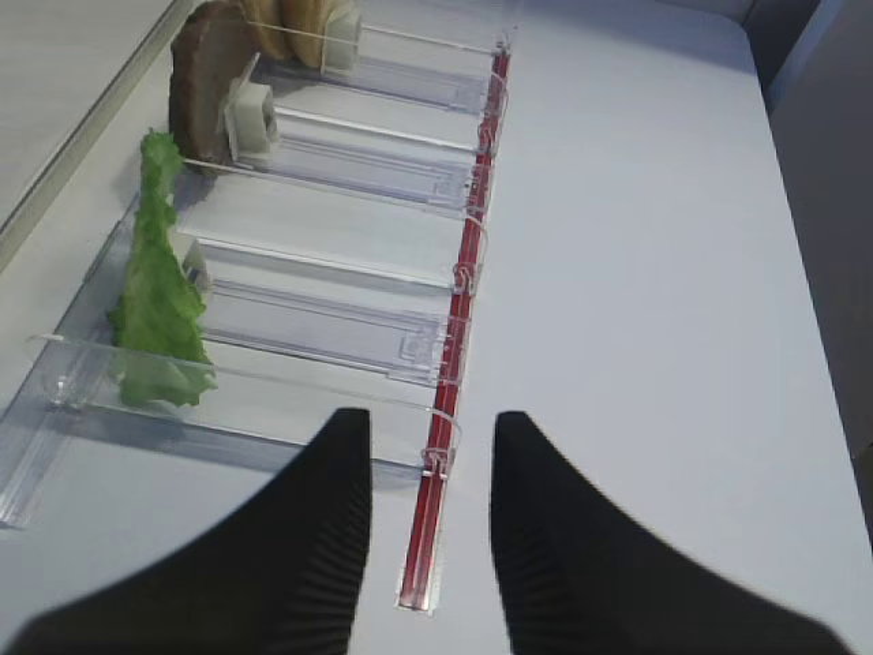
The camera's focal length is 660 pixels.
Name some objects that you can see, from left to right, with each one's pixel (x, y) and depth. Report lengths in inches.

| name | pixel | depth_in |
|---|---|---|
| green lettuce leaf | [158, 310] | 10.2 |
| tan bread bun | [214, 45] | 13.1 |
| clear acrylic rack | [343, 258] | 14.4 |

